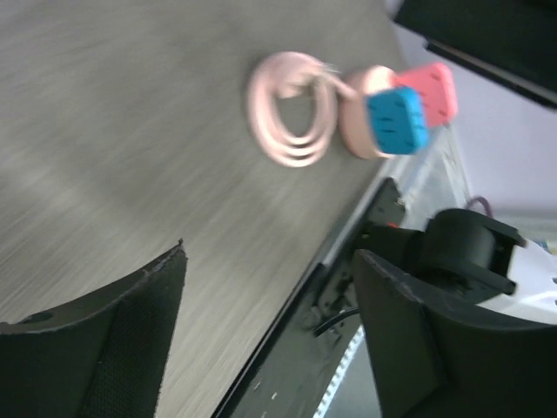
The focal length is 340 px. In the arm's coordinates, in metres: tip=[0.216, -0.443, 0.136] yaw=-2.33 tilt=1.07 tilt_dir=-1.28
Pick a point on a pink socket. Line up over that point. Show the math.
Pink socket: at (361, 131)
Where the gripper would land: (156, 234)
Gap right in the picture ≈ 0.231 m
Gap up in the picture ≈ 0.104 m
Picture right, in the arm's axes = (cos(yaw), sin(yaw)) = (cos(-2.33), sin(-2.33)) = (-0.688, -0.725)
Picture up, in the arm's axes = (-sin(yaw), cos(yaw)) = (0.725, -0.688)
Move = gap right · picture right + gap up · picture up = 0.231 · (-0.688, -0.725) + 0.104 · (0.725, -0.688) = (-0.084, -0.239) m
New position = tip + move = (0.216, -0.443) + (-0.084, -0.239) = (0.132, -0.682) m
Length of the move = √((-0.084)² + (-0.239)²) = 0.253 m
Lined up before the move (within 0.02 m)? 0.253 ≥ 0.02, so no
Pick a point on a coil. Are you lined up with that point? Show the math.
Coil: at (291, 108)
Where the gripper would land: (156, 234)
Gap right in the picture ≈ 0.129 m
Gap up in the picture ≈ 0.111 m
Picture right, in the arm's axes = (cos(yaw), sin(yaw)) = (cos(-2.33), sin(-2.33)) = (-0.688, -0.725)
Picture up, in the arm's axes = (-sin(yaw), cos(yaw)) = (0.725, -0.688)
Move = gap right · picture right + gap up · picture up = 0.129 · (-0.688, -0.725) + 0.111 · (0.725, -0.688) = (-0.008, -0.170) m
New position = tip + move = (0.216, -0.443) + (-0.008, -0.170) = (0.208, -0.613) m
Length of the move = √((-0.008)² + (-0.170)²) = 0.170 m
Lined up (within 0.02 m)? 0.170 ≥ 0.02, so no
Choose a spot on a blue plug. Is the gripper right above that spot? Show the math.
Blue plug: at (398, 120)
Where the gripper would land: (156, 234)
Gap right in the picture ≈ 0.225 m
Gap up in the picture ≈ 0.106 m
Picture right, in the arm's axes = (cos(yaw), sin(yaw)) = (cos(-2.33), sin(-2.33)) = (-0.688, -0.725)
Picture up, in the arm's axes = (-sin(yaw), cos(yaw)) = (0.725, -0.688)
Move = gap right · picture right + gap up · picture up = 0.225 · (-0.688, -0.725) + 0.106 · (0.725, -0.688) = (-0.078, -0.236) m
New position = tip + move = (0.216, -0.443) + (-0.078, -0.236) = (0.138, -0.679) m
Length of the move = √((-0.078)² + (-0.236)²) = 0.249 m
Lined up (within 0.02 m)? 0.249 ≥ 0.02, so no
